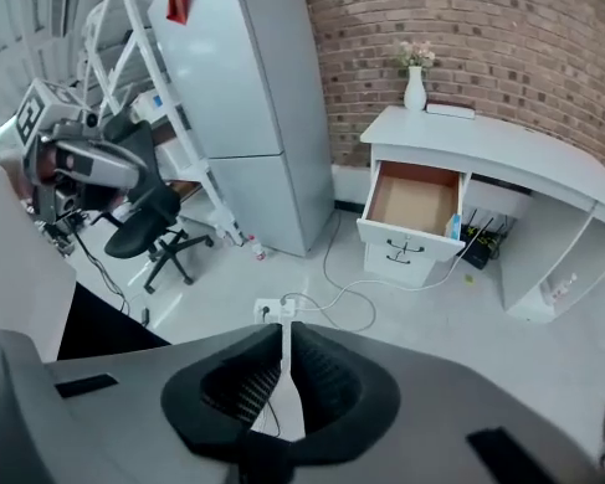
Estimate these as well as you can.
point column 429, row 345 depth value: 795 mm
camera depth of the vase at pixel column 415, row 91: 700 mm
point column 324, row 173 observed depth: 1233 mm
